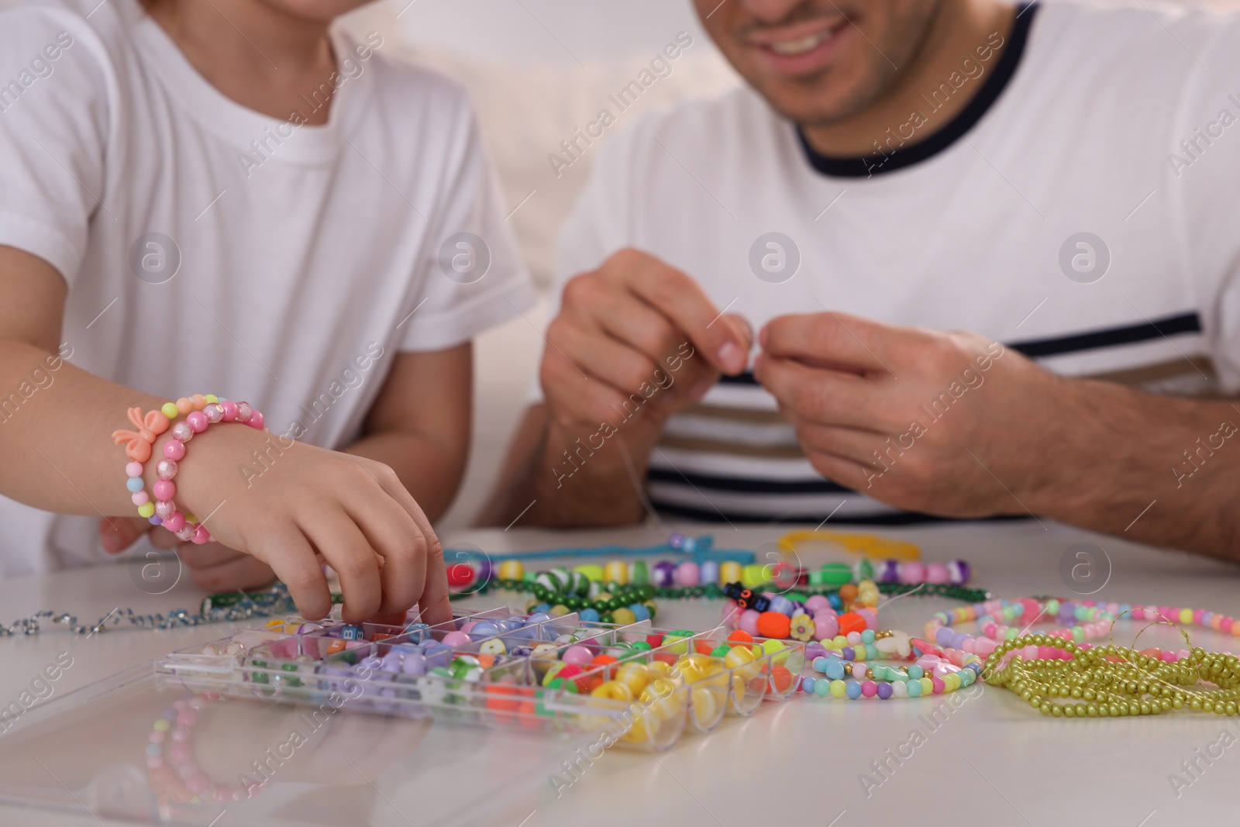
- Ignore everything else; how wide is the pink beaded bracelet near (173, 454)? (Unit: centimeters)
- 5.6 cm
- Tell me how long the clear plastic bead organizer near (502, 673) is, end to end. (Unit: centimeters)
- 23.2 cm
- what depth is the clear plastic bead organizer near (502, 673) at
(Unit: centimeters)
- 60.2 cm
